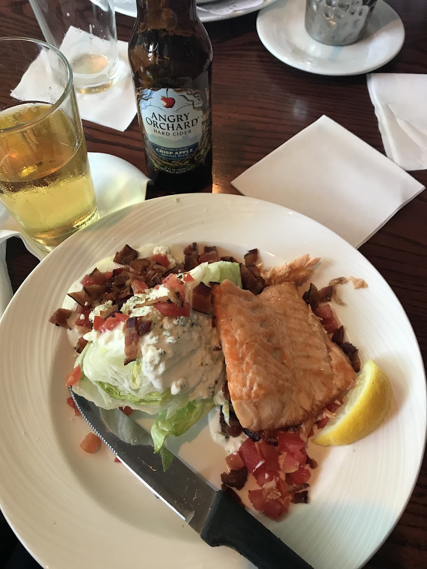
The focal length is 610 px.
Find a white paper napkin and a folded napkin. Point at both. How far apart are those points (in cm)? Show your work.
White paper napkin: at (91, 103), depth ≈ 62.7 cm
Folded napkin: at (332, 180), depth ≈ 58.1 cm
Gap across the image ≈ 25.5 cm
Depth gap = 62.7 − 58.1 = 4.6 cm
Distance = √(gap across the image² + depth gap²) = √(25.5² + 4.6²) = 25.9 cm
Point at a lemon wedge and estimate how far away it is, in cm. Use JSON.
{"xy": [358, 408], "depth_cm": 41.0}
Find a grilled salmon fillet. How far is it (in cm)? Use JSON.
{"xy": [276, 356], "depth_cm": 44.2}
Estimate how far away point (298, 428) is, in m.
0.436
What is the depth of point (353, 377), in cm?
44.0
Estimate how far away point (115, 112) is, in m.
0.619
